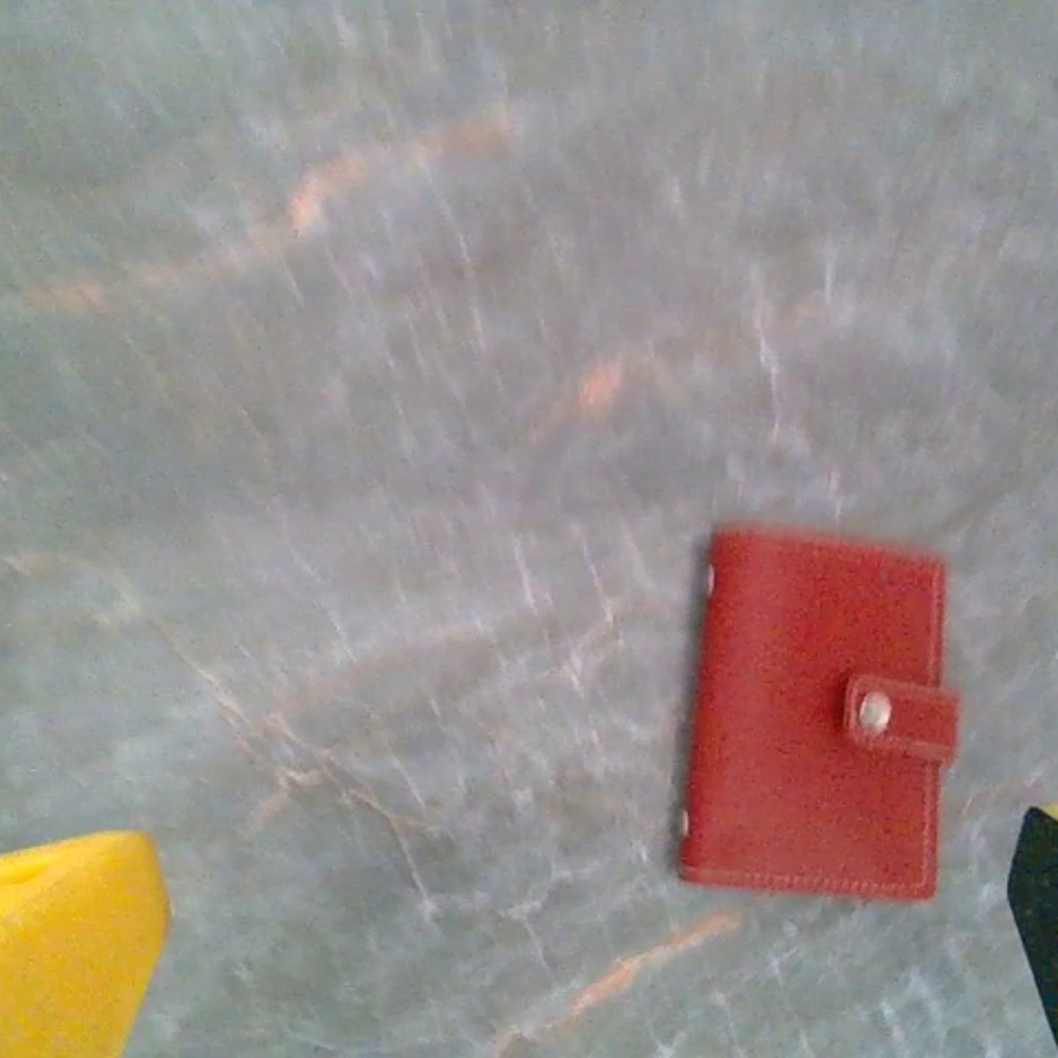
Along the viewing direction, how far away is the silver snap at column 876, row 710? Report lengths in cm. 25.3 cm
How broad is the card holder at column 827, row 710? Report lengths in cm. 7.9 cm
From this vantage point, how far off is the card holder at column 827, row 710? Report lengths in cm. 25.6 cm
